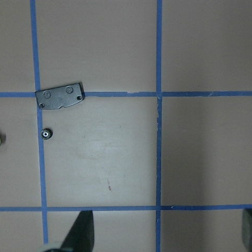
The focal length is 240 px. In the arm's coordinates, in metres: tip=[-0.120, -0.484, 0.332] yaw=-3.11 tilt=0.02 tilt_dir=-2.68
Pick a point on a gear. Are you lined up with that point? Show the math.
Gear: at (46, 134)
Where the gripper would land: (152, 137)
Offset right in the picture ≈ -0.213 m
Offset up in the picture ≈ 0.012 m
Picture right, in the arm's axes = (cos(yaw), sin(yaw)) = (cos(-3.11), sin(-3.11)) = (-1.000, -0.032)
Picture up, in the arm's axes = (-sin(yaw), cos(yaw)) = (0.032, -1.000)
Move = offset right · picture right + offset up · picture up = -0.213 · (-1.000, -0.032) + 0.012 · (0.032, -1.000) = (0.213, -0.005) m
Target = tip + move = (-0.120, -0.484) + (0.213, -0.005) = (0.093, -0.489) m
Length of the move = √(0.213² + (-0.005)²) = 0.213 m
Lined up (within 0.02 m)? 0.213 ≥ 0.02, so no
